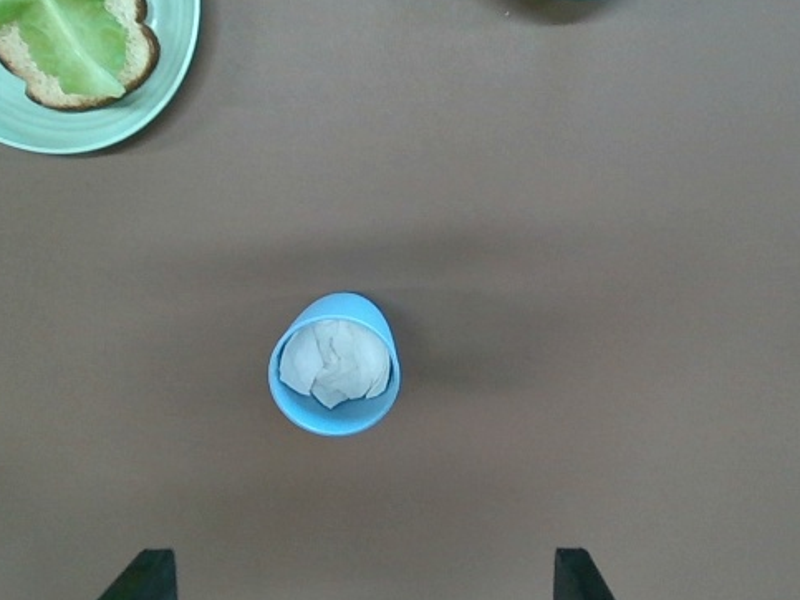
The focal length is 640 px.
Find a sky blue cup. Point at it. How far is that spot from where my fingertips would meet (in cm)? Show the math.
Where the fingertips would meet: at (367, 563), depth ≈ 16.4 cm
Sky blue cup: at (353, 416), depth ≈ 42.0 cm
Forward = object depth − fingertip depth = 42.0 − 16.4 = 25.6 cm
Right of the fingertips ≈ -2.5 cm
Down from the fingertips ≈ 0.1 cm
Straight-line distance = √(forward² + right² + down²) = √(25.6² + (-2.5)² + 0.1²) = 25.7 cm
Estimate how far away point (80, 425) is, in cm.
50.2
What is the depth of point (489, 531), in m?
0.542
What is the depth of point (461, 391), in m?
0.505
